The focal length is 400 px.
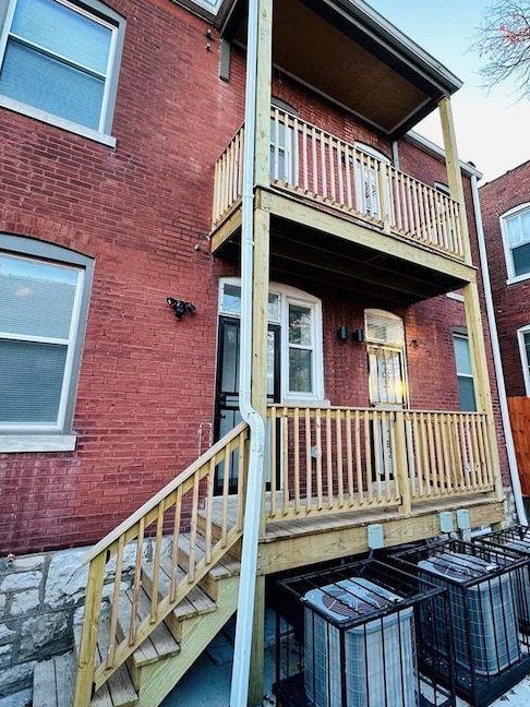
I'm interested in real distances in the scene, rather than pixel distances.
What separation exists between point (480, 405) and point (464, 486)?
1.12 meters

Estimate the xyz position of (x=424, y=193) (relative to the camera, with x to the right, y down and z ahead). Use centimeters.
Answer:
(226, -227, 541)

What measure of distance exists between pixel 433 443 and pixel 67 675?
3988 millimetres

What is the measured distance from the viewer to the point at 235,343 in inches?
200

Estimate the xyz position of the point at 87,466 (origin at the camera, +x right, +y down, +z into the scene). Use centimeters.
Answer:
(-168, 106, 388)

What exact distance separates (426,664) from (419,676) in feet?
1.01

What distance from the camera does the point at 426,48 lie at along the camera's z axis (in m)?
5.43

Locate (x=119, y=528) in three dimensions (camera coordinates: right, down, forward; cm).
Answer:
(-93, 112, 264)

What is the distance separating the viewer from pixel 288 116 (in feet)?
14.5

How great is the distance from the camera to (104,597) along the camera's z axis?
3752 mm

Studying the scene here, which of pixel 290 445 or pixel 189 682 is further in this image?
pixel 290 445

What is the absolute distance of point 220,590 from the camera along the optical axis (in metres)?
3.06

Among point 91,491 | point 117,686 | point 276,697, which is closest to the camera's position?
point 117,686

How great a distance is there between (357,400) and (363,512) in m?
1.95

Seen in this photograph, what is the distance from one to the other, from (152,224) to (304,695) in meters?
4.66

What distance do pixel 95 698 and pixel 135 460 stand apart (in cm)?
186

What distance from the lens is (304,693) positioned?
10.5ft

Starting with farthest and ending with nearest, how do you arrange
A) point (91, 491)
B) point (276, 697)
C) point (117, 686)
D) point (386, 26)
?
point (386, 26) > point (91, 491) > point (276, 697) > point (117, 686)

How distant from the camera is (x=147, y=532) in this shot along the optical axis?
13.4 ft

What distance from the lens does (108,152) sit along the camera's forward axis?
4.43 meters

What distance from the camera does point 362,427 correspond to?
6288 mm

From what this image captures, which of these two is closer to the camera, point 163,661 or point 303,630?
point 163,661

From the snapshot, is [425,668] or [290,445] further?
[290,445]
